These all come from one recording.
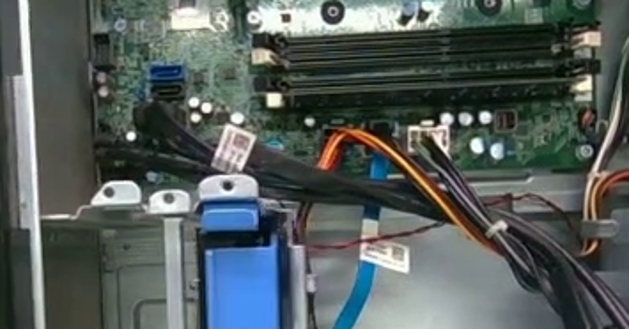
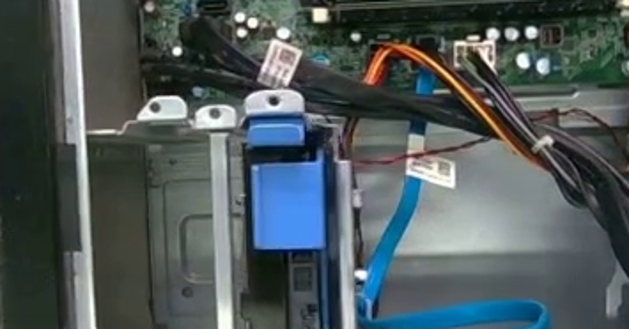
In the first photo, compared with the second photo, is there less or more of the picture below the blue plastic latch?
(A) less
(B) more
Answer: (A)
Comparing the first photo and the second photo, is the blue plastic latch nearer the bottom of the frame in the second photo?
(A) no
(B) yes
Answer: (A)
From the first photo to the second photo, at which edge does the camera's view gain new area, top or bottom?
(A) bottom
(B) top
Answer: (A)
